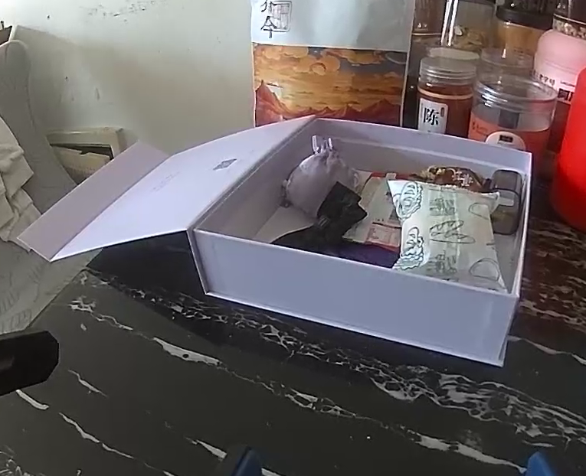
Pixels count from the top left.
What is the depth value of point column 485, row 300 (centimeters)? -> 25.9 cm
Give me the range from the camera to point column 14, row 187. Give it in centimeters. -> 87.4 cm
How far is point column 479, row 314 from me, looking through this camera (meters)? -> 0.266 m
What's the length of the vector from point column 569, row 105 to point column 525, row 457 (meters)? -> 0.370 m
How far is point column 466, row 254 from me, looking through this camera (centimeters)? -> 29.8 cm
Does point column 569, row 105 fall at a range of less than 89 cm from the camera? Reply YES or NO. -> YES
